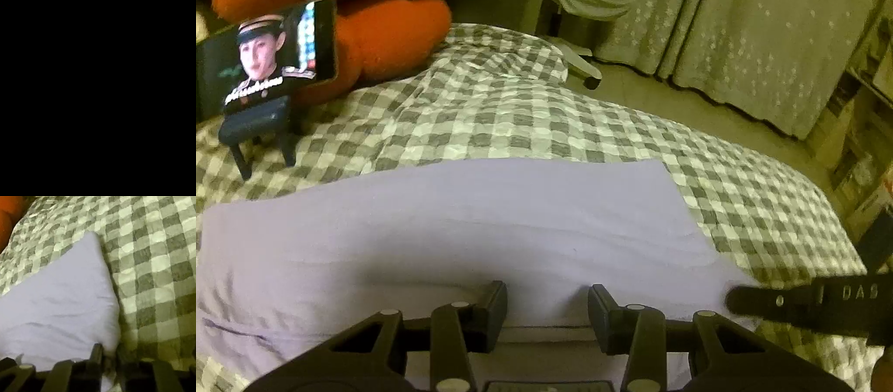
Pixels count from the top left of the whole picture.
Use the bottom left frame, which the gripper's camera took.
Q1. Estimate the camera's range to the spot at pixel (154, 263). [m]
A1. 0.200 metres

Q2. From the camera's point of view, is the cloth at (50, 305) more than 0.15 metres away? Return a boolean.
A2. True

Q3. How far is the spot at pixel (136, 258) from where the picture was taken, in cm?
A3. 21.6 centimetres

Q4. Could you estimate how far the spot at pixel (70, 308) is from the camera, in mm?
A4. 222 millimetres

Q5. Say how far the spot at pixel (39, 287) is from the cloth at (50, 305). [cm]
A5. 3.4 centimetres

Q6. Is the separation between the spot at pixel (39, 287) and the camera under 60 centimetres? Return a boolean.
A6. True

